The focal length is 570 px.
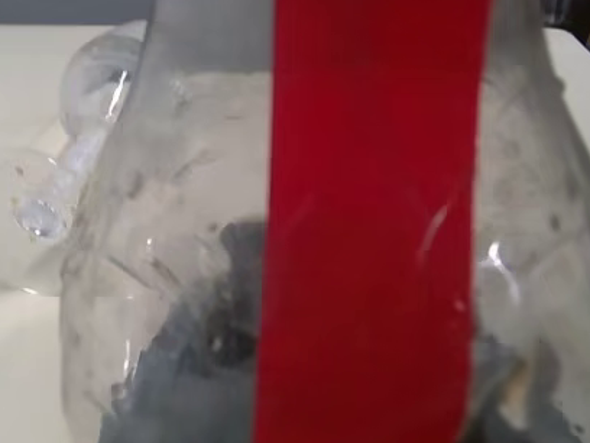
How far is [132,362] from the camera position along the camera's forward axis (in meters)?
0.112

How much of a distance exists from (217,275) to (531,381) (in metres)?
0.066

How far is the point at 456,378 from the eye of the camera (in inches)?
2.97

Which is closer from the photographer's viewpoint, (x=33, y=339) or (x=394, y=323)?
(x=394, y=323)

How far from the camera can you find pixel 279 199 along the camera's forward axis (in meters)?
0.103

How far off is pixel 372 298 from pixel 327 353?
0.012 m

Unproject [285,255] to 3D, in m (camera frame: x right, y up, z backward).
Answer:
(-0.001, -0.005, -0.089)

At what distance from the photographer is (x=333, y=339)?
7.8cm

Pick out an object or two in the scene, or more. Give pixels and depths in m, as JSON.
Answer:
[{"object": "bottle", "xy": [356, 316], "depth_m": 0.081}]

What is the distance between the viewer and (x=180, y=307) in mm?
84

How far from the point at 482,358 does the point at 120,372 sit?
0.070 m

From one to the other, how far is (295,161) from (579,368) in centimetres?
7.7

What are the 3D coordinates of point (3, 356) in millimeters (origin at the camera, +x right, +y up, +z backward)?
(-119, -55, -225)

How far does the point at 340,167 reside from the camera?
4.64 inches

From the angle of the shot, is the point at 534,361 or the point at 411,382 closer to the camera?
the point at 411,382

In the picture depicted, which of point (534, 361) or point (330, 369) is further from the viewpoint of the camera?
point (534, 361)

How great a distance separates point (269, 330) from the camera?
76 mm

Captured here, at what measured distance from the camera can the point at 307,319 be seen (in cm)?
8.0
